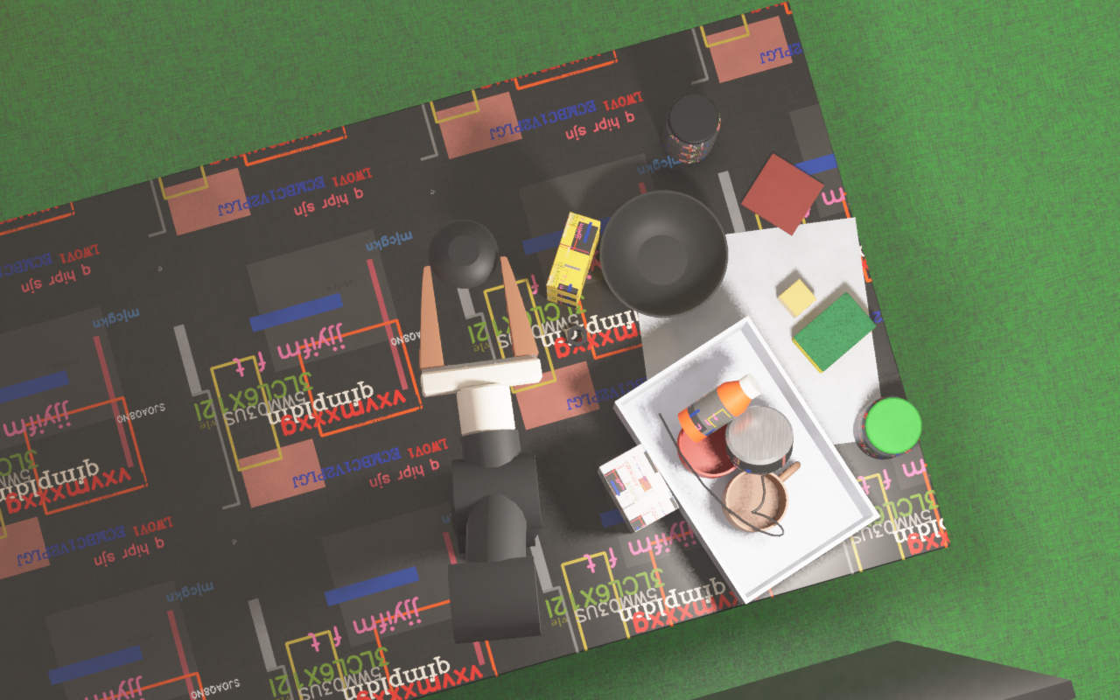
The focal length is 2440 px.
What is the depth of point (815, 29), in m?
4.150
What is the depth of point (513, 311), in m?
2.833
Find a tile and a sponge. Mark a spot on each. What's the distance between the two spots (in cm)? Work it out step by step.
Tile: pixel (782, 194), depth ≈ 319.8 cm
Sponge: pixel (833, 332), depth ≈ 315.0 cm
Difference across the image ≈ 19.2 cm
Depth difference = 319.8 - 315.0 = 4.8 cm
Straight-line distance = √(difference across the image² + depth difference²) = √(19.2² + 4.8²) = 19.8 cm
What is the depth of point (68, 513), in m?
3.169
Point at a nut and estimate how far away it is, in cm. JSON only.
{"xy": [571, 331], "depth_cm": 317.5}
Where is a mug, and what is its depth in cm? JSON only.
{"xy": [750, 498], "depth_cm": 316.2}
